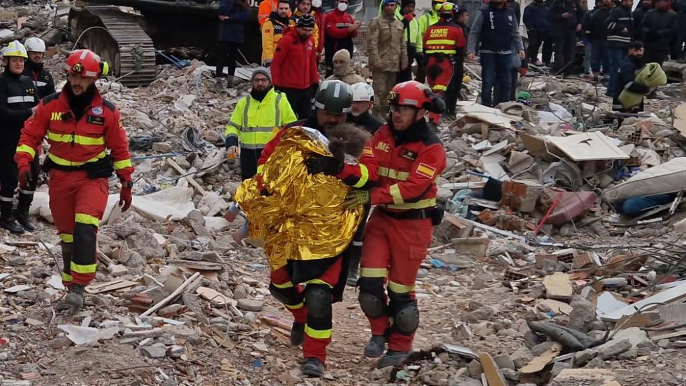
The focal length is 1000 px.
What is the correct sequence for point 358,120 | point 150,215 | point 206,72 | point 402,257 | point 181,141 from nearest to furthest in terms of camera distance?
point 402,257 < point 358,120 < point 150,215 < point 181,141 < point 206,72

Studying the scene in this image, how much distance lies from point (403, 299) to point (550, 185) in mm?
6115

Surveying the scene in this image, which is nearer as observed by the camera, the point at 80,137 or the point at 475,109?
the point at 80,137

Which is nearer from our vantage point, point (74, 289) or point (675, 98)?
point (74, 289)

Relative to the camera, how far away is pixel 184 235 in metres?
10.1

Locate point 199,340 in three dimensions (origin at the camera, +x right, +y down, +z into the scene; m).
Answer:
(-0.99, 1.02, 6.88)

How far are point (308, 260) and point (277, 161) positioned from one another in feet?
2.21

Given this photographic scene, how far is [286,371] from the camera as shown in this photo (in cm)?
665

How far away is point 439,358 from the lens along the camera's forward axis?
682 cm

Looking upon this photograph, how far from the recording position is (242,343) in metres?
7.13

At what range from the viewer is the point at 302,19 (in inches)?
498

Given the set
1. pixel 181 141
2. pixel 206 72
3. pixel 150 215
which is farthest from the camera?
pixel 206 72

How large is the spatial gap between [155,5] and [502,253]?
10324 mm

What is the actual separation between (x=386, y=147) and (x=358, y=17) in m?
18.2

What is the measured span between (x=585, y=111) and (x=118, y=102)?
25.0ft

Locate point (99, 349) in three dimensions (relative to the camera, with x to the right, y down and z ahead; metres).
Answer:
(-1.59, 1.02, 6.50)

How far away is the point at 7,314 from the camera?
23.6ft

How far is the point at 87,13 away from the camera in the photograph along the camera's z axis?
19438 mm

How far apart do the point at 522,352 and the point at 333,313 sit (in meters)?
1.96

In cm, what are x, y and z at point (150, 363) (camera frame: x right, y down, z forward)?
(-123, 109, 637)

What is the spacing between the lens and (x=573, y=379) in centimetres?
586

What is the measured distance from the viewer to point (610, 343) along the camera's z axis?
6406mm

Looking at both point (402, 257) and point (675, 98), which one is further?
point (675, 98)
